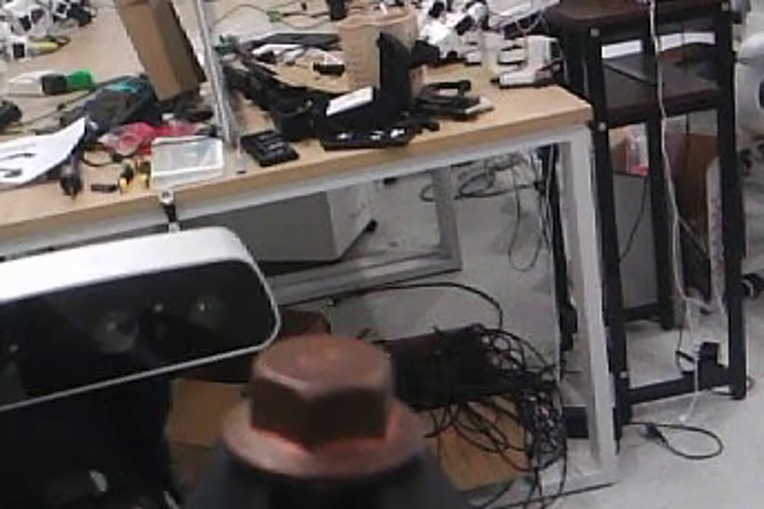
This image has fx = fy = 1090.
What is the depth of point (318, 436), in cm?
9.7
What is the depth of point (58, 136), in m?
2.111
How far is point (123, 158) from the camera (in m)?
1.942
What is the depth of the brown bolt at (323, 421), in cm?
10.1
